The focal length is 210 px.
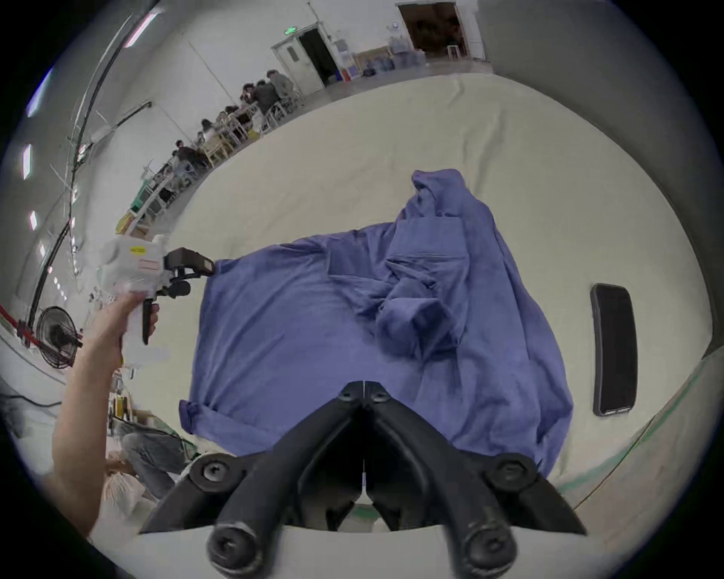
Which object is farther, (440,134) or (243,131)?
(243,131)

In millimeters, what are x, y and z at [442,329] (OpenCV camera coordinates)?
(77, 38, 195)

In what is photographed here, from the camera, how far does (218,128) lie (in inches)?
130.92

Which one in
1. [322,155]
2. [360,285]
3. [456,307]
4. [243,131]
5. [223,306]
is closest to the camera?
[456,307]

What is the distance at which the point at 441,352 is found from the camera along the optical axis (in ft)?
0.65

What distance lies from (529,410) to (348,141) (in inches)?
25.91

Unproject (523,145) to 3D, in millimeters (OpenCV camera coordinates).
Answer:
(330, -293, 286)

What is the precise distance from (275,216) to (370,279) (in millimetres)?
308

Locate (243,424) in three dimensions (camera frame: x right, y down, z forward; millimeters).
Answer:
(-167, 190, 233)

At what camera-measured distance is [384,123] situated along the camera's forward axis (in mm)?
495

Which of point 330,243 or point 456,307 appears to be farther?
point 330,243

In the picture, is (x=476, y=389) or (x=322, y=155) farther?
(x=322, y=155)

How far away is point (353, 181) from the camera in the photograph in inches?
15.27

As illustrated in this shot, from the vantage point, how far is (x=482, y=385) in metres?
0.17

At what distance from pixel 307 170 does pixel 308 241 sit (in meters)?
0.28

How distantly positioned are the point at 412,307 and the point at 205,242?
656mm

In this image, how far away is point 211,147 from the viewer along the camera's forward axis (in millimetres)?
3461

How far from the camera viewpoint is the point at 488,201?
0.852 ft

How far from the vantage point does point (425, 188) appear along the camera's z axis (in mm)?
289

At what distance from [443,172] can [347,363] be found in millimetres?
326

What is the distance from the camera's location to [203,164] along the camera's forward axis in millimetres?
4004

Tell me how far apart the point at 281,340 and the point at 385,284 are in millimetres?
156

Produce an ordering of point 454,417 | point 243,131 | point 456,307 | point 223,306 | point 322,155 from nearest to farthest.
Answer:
1. point 454,417
2. point 456,307
3. point 223,306
4. point 322,155
5. point 243,131
